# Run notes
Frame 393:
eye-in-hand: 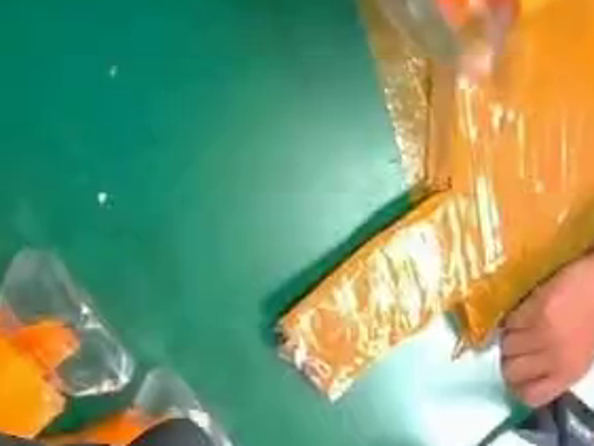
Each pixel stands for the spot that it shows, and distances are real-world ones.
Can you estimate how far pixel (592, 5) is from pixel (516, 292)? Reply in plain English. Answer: It's about 22.9 cm.
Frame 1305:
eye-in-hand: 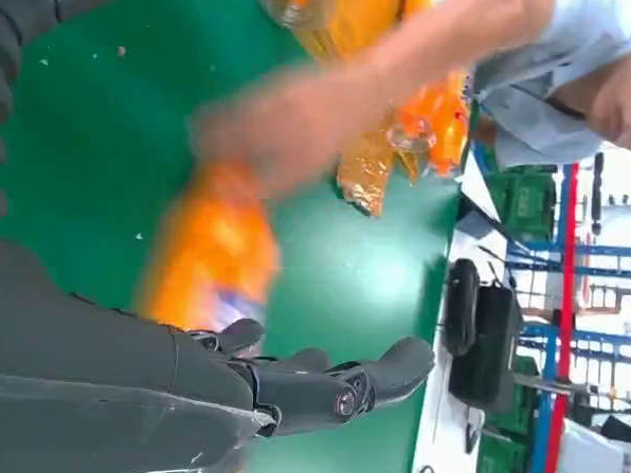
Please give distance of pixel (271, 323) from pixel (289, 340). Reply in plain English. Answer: Best guess: 4.1 cm.
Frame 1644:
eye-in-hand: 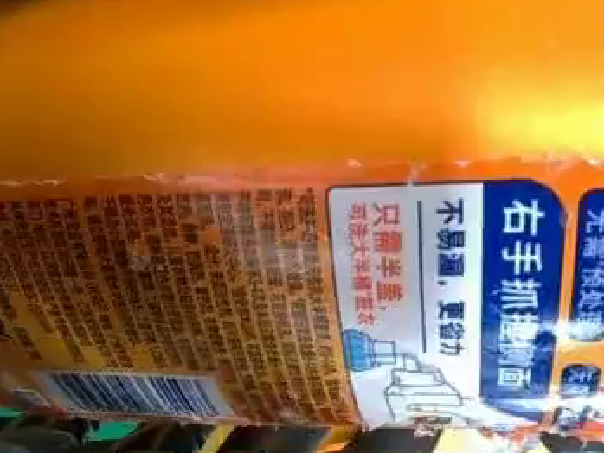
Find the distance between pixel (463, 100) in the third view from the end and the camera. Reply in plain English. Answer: The depth is 44.6 cm.
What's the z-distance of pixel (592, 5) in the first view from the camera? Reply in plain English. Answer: The camera is 45.1 cm from pixel (592, 5) in the first view.
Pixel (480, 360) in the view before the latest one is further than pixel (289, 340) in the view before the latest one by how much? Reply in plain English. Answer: Roughly 46.6 cm.
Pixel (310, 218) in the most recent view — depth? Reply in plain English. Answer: It's 9.5 cm away.
